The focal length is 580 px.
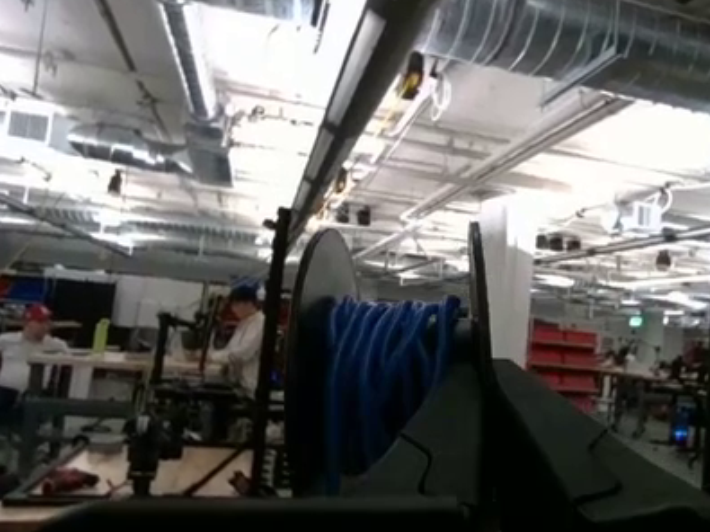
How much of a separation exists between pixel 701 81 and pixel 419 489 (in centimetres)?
330.3

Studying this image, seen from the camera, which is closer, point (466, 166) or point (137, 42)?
point (137, 42)

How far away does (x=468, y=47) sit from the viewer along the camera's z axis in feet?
8.358

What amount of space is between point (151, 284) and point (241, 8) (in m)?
3.857

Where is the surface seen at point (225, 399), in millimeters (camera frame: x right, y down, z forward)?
(-661, 700, 3123)

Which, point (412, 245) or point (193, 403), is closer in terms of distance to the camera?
point (193, 403)

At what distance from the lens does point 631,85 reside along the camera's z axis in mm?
2733

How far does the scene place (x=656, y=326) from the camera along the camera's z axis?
5.463 m

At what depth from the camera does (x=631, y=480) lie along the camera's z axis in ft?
0.188

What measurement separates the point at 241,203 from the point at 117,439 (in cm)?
357.6

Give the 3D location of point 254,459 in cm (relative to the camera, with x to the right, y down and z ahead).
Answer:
(-35.6, 70.0, 214.6)

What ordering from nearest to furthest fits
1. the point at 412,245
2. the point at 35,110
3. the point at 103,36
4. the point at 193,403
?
the point at 193,403, the point at 103,36, the point at 35,110, the point at 412,245

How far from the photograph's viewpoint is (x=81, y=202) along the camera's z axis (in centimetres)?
587.7

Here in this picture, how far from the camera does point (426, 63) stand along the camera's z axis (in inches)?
139.79

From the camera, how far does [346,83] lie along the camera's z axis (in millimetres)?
2359

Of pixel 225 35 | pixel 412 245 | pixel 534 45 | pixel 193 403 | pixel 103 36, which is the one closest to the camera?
pixel 534 45

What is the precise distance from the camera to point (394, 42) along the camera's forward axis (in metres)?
1.932

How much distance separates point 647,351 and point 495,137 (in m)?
2.717

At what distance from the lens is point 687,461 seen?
5.220 meters

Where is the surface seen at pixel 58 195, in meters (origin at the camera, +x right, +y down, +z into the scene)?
(-2.742, -0.658, 5.848)

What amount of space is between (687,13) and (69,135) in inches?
177.77

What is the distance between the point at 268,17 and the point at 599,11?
4.688 feet

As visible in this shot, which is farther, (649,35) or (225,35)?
(225,35)
